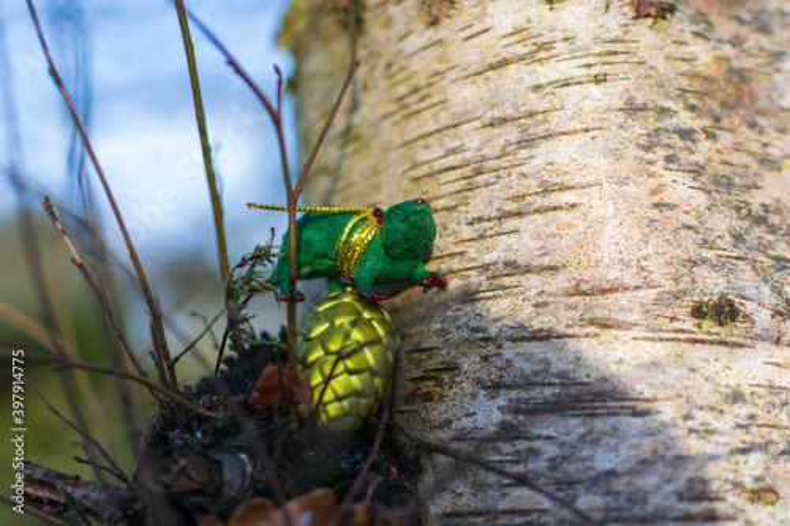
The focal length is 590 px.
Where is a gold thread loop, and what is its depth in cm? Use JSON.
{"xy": [356, 239], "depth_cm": 23.8}
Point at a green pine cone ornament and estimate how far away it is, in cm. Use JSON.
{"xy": [346, 359], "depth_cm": 20.7}
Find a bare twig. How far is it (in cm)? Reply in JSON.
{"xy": [285, 176], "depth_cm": 17.9}
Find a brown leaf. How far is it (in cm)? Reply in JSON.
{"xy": [283, 389], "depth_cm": 19.3}
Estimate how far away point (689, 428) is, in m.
0.193
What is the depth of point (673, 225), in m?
0.222
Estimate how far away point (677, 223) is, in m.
0.223
